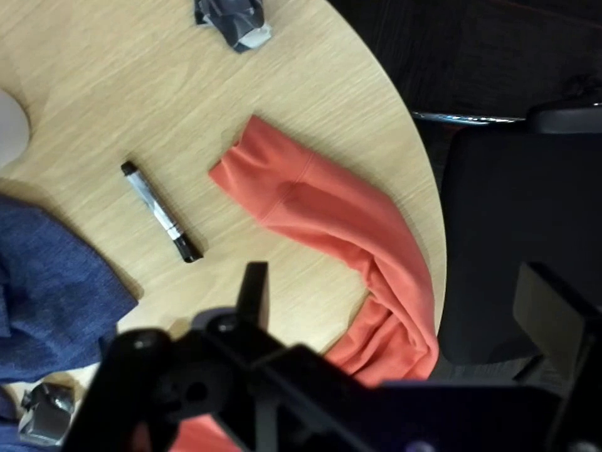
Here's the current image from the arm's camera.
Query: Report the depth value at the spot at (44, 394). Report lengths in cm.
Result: ~58.8 centimetres
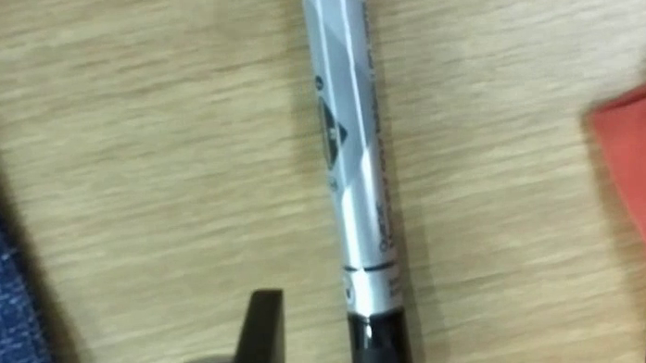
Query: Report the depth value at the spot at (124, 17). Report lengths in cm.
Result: ~18.2 centimetres
